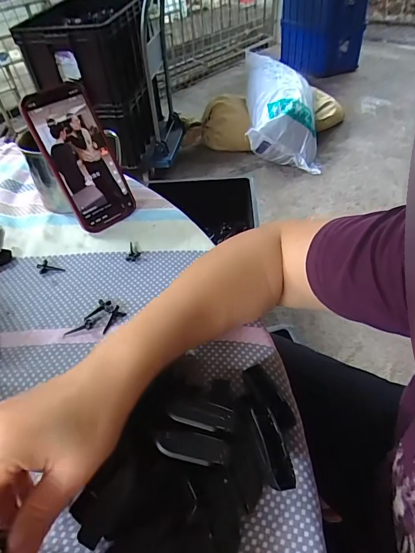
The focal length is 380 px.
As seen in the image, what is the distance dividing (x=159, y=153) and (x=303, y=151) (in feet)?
2.60

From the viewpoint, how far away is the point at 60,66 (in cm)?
170.8

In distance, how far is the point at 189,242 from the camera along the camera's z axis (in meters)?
0.45

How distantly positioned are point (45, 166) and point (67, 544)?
1.273 ft

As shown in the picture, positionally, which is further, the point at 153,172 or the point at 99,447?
the point at 153,172

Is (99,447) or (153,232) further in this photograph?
(153,232)

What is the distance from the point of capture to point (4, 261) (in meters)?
0.44

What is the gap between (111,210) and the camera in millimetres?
477

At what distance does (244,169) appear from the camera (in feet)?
7.39

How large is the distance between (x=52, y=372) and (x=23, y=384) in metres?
0.02

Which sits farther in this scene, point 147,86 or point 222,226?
point 147,86

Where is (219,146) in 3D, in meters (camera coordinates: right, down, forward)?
(0.071, -0.773, 2.258)

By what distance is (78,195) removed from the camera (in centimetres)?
45.0

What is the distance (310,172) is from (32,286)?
2.01 metres

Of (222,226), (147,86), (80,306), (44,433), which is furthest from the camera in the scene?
(147,86)

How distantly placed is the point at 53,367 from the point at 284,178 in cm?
196.2

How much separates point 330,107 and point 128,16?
4.362ft

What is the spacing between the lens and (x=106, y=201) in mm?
471

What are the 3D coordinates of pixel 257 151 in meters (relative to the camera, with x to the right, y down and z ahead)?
(0.276, -0.686, 2.091)

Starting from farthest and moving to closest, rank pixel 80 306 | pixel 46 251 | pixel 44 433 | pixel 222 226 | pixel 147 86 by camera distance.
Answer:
pixel 147 86, pixel 222 226, pixel 46 251, pixel 80 306, pixel 44 433

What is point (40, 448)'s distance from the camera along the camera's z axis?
19.6cm

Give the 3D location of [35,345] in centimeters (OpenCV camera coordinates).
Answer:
(-16.0, 6.4, 35.4)

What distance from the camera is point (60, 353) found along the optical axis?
34.6cm
